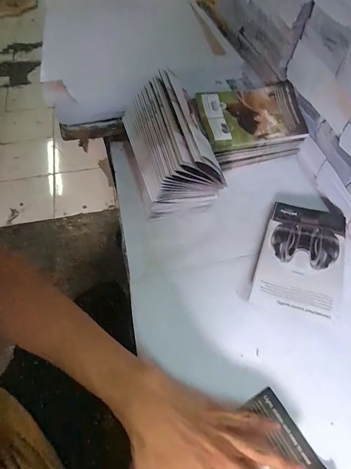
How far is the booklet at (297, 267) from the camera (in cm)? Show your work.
Opposite edges: (322, 196), (322, 322)
Physical span ≈ 17.5 cm
Span in the image = 322 − 196 = 126 px
Focal length ≈ 300 px
Depth = focal length × physical span ÷ span in the image = 300 × 17.5 ÷ 126 = 41.7 cm
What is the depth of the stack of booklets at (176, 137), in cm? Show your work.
Opposite edges: (156, 72), (206, 206)
Physical span ≈ 21.6 cm
Span in the image = √((206 − 156)² + (206 − 72)²) = 143 px
Depth = focal length × physical span ÷ span in the image = 300 × 21.6 ÷ 143 = 45.3 cm
